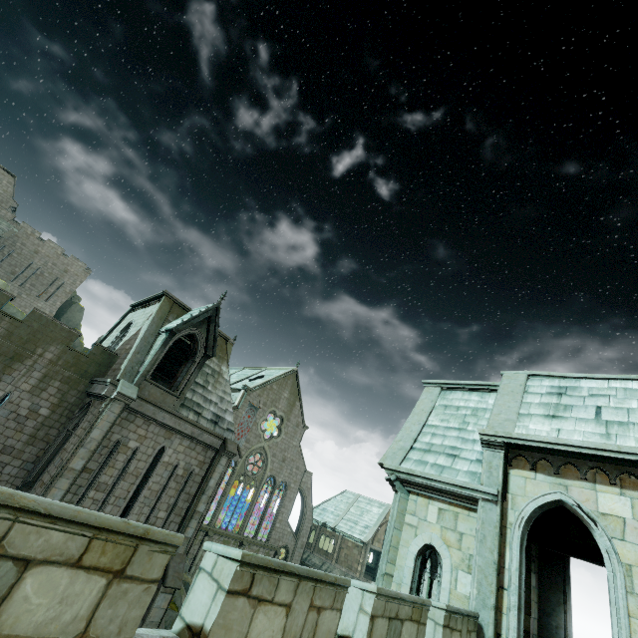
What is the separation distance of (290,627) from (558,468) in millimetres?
8428

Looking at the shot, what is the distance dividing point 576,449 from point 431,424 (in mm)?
4939

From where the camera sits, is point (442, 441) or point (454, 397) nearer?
point (442, 441)

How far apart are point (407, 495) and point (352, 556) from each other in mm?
43804

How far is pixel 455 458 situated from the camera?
10500 millimetres

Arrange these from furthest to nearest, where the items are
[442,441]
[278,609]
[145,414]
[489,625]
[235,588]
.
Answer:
[145,414] > [442,441] > [489,625] > [278,609] > [235,588]

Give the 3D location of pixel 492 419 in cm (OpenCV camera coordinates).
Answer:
(544, 313, 997)

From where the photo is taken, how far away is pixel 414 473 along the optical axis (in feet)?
33.9

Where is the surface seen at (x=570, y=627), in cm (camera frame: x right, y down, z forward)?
(883, 1083, 1120)

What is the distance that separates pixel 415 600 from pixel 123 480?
14.7 m

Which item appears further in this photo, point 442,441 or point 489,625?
point 442,441

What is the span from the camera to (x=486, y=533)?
27.7 ft

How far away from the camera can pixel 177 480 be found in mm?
16797

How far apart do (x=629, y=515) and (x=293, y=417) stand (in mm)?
38399

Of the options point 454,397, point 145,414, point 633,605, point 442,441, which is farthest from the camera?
point 145,414

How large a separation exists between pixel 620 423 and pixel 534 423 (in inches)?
73.8

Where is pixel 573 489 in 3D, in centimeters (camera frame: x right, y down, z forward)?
(654, 439, 820)

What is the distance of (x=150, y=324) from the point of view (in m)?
17.8

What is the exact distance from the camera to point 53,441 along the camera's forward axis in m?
15.9

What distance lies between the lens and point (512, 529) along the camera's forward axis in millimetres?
8383

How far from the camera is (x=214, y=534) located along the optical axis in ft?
110

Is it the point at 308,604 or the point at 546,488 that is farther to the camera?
the point at 546,488

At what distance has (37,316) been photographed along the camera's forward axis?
16.0m
